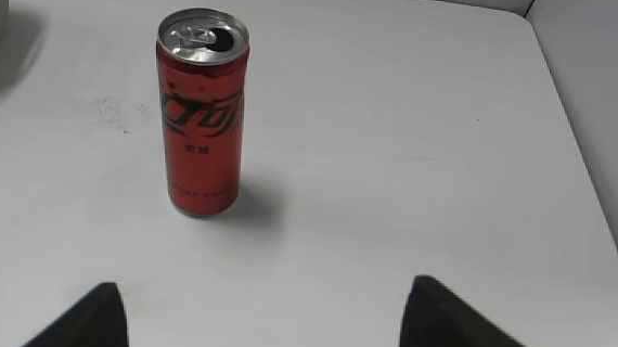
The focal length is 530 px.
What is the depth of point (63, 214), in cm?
38.7
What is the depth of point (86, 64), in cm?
49.8
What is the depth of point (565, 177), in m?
0.460
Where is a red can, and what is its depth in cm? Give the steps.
Position in the image: (202, 112)
Edges: (162, 112), (243, 112)
Span in pixels = 243 − 162 = 81 px
Physical span ≈ 5.0 cm
Distance from the camera = focal length × physical span / span in pixels = 530 × 5.0 / 81 = 32.7 cm
